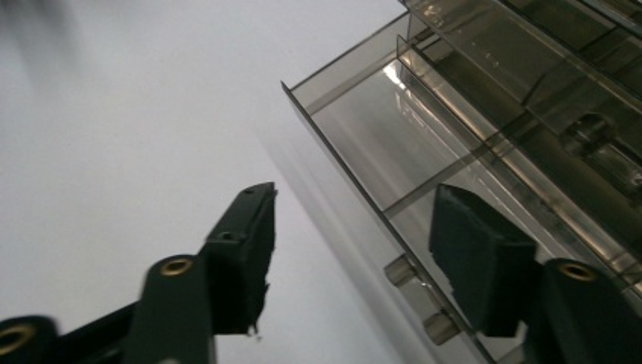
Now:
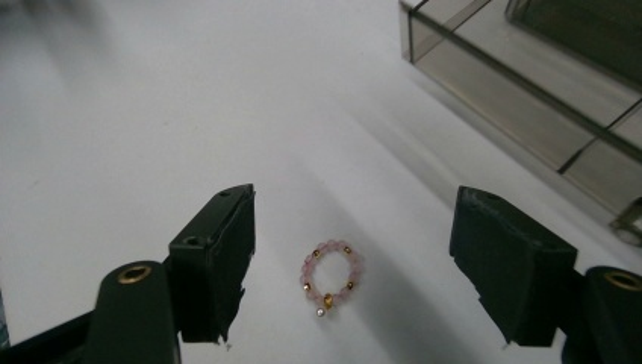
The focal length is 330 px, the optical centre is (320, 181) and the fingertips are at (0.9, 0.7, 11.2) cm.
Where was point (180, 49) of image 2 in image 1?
[137, 64]
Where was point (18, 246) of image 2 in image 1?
out of view
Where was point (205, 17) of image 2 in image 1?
[162, 36]
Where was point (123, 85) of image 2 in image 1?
[84, 92]
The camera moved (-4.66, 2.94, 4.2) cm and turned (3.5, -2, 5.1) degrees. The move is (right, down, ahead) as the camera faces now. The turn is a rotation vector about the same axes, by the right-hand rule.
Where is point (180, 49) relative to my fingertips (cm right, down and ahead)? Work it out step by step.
Same point in image 1: (137, 64)
Lens distortion: small
Corrected for the turn = (137, 64) rotated by (-3.5, 2, -5.1) degrees = (146, 104)
Shift in y = 104 − 49 = 55 px
Pixels from centre = 104 − 181 = -77 px
Depth = (focal length × move down − pixels from centre × move ahead) / shift = (330 × 2.94 − (-77) × 4.2) / 55 = (970.2 − (-323.4)) / 55 = 1293.6 / 55 = 23.5 cm
Right of the camera = (x − centre x) × depth / focal length = (180 − 320) × 23.5 / 330 = -10.0 cm
Down from the camera = (y − centre y) × depth / focal length = (49 − 181) × 23.5 / 330 = -9.4 cm
From the fingertips = (right, down, depth) − fingertips = (-10.0, -9.4, 23.5) − (0.9, 0.7, 11.2) = (-10.9, -10.1, 12.3) cm
Would closing now pinch that exact spot? no
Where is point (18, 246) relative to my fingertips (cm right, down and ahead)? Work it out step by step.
Same point in image 1: out of view, so can't triangulate
Depth by eye ≈ 18.8 cm
Right of the camera = (x − centre x) × depth / focal length = (18 − 320) × 18.8 / 330 = -17.2 cm
Down from the camera = (y − centre y) × depth / focal length = (246 − 181) × 18.8 / 330 = 3.7 cm
From the fingertips = (right, down, depth) − fingertips = (-17.2, 3.7, 18.8) − (0.9, 0.7, 11.2) = (-18.1, 3.0, 7.6) cm
Would closing now pinch that exact spot? no
